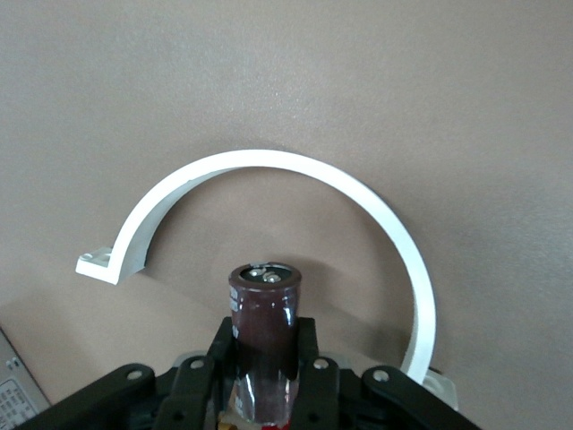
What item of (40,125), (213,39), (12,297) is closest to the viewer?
(213,39)

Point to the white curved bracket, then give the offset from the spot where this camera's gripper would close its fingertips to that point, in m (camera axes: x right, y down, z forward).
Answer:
[269, 159], offset (0.001, -0.089, -0.011)

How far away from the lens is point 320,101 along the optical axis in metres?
0.166

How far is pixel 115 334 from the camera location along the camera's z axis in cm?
21.2

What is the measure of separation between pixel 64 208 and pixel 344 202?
0.163 metres

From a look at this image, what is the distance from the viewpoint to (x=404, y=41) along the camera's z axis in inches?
6.10

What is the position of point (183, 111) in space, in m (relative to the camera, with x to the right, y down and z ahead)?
(-0.055, -0.056, 0.180)

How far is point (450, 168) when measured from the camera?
6.29 inches

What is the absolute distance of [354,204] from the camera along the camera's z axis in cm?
17.1

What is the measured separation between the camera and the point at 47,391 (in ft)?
0.756

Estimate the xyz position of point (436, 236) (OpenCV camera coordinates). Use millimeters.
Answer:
(71, 9, 166)

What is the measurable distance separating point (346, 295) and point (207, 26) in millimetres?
152

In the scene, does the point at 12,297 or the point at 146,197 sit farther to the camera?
the point at 12,297

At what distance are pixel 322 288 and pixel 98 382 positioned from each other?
4.26 inches

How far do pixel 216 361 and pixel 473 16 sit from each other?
176 mm

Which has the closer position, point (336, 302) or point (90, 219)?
point (336, 302)

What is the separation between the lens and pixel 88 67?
187 mm

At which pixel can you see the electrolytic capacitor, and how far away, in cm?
(265, 336), 13.3 cm

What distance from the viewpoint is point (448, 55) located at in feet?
0.500
